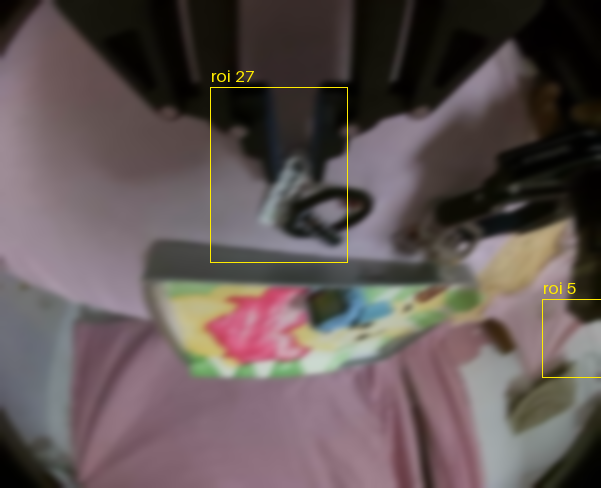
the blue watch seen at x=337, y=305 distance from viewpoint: 17.7 centimetres.
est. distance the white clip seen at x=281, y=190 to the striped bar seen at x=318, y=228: 3.6 centimetres.
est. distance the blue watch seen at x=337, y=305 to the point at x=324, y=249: 4.6 centimetres.
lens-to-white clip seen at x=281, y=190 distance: 13.3 centimetres.
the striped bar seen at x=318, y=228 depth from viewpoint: 15.1 centimetres.
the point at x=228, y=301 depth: 20.7 centimetres.
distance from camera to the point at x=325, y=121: 7.3 centimetres.
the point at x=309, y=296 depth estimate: 20.1 centimetres.
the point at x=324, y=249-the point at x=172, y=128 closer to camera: The point at x=172, y=128.
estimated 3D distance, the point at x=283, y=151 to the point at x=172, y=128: 6.3 centimetres.
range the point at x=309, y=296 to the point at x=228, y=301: 7.8 centimetres.
